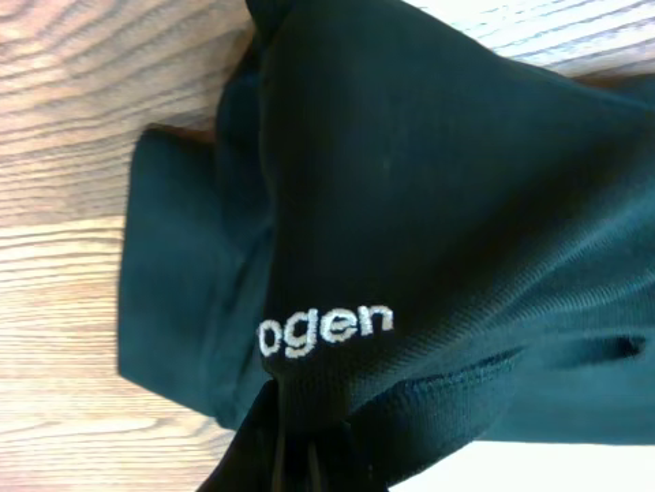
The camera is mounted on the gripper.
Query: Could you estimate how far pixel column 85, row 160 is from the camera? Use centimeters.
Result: Pixel column 85, row 160 sits about 20.9 cm away.
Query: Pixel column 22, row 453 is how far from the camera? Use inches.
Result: 13.3 in from the camera.
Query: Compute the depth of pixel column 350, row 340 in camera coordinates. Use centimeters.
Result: Pixel column 350, row 340 sits about 8.6 cm away.
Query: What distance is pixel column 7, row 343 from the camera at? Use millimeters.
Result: 275 mm.
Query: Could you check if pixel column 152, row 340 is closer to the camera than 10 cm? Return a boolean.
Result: False
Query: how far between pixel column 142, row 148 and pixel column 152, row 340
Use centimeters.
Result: Just about 11.5 cm.
